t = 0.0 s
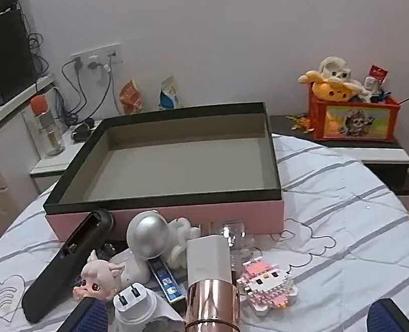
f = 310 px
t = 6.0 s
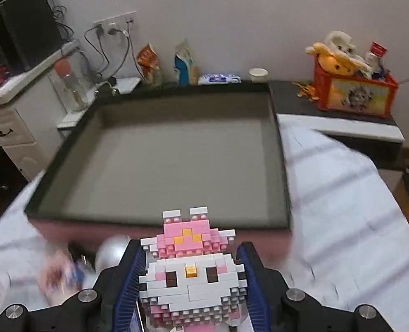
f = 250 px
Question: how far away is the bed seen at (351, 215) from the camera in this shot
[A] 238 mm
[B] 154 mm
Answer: A

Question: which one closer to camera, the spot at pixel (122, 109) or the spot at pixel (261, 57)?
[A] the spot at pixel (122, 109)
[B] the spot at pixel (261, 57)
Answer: A

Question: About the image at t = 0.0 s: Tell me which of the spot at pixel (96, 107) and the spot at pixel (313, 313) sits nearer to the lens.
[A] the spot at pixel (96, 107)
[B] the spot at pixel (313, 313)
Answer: B

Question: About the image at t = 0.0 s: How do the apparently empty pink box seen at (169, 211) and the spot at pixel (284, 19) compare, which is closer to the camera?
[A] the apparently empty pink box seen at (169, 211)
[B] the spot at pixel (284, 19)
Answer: A

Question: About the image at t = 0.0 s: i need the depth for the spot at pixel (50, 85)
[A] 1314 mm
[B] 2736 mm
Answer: A

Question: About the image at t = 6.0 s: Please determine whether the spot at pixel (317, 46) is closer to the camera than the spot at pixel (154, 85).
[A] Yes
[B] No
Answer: A

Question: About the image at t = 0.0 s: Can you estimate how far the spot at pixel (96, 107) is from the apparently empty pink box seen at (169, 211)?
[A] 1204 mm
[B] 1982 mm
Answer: A

